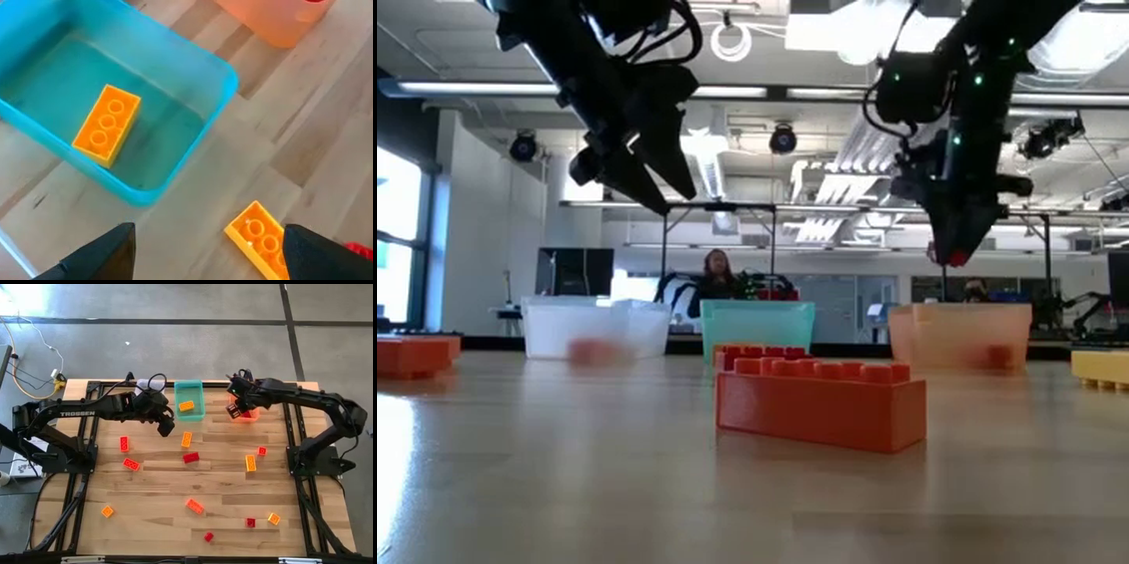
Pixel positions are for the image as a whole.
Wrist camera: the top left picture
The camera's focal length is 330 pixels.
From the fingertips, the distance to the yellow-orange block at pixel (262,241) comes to 15.3 centimeters.
